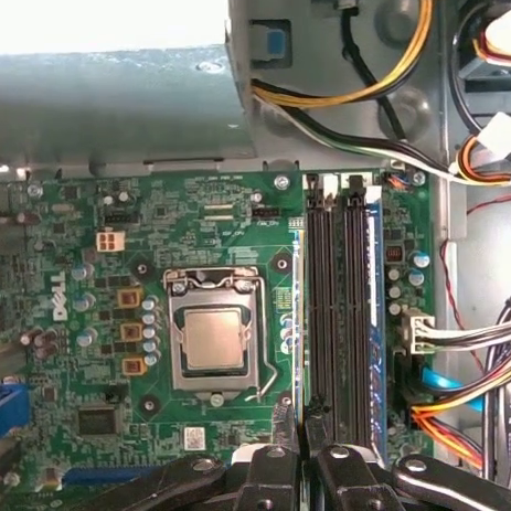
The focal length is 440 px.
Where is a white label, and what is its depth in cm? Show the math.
Pixel: (59, 300)
Endpoints: (58, 275), (60, 320)
Size in pixels = √((60 - 58)² + (320 - 275)²) = 45 px
Actual size ≈ 2.5 cm
Distance from the camera = focal length × actual size / size in pixels = 440 × 2.5 / 45 = 24.4 cm
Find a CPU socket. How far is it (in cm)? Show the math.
Pixel: (215, 304)
Endpoints: (214, 268), (226, 397)
Size in pixels = √((226 - 214)² + (397 - 268)²) = 130 px
Actual size ≈ 7.0 cm
Distance from the camera = focal length × actual size / size in pixels = 440 × 7.0 / 130 = 23.7 cm
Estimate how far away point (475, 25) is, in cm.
18.7
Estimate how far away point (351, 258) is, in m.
0.228
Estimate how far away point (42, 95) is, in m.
0.121
